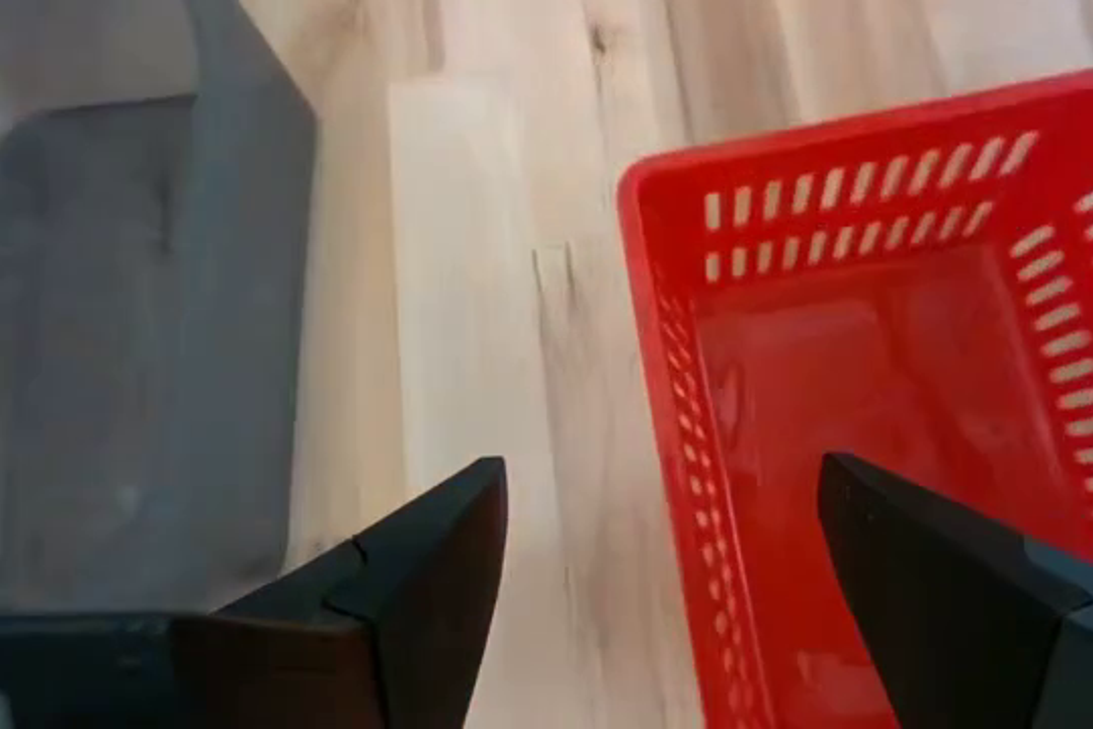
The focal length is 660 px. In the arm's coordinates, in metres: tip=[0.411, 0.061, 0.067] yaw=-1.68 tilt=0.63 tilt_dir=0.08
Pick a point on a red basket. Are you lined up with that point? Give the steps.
Red basket: pixel (934, 296)
Where the gripper would land, going straight down: (668, 497)
Gap right in the image ≈ 0.075 m
Gap up in the image ≈ 0.060 m
Image right, in the arm's axes = (cos(yaw), sin(yaw)) = (cos(-1.68), sin(-1.68)) = (-0.109, -0.994)
Image up, in the arm's axes = (-sin(yaw), cos(yaw)) = (0.994, -0.109)
Move = gap right · image right + gap up · image up = 0.075 · (-0.109, -0.994) + 0.060 · (0.994, -0.109) = (0.051, -0.081) m
New position = tip + move = (0.411, 0.061) + (0.051, -0.081) = (0.462, -0.020) m
Distance to move = √(0.051² + (-0.081)²) = 0.096 m
Lined up (within 0.02 m)? 0.096 ≥ 0.02, so no
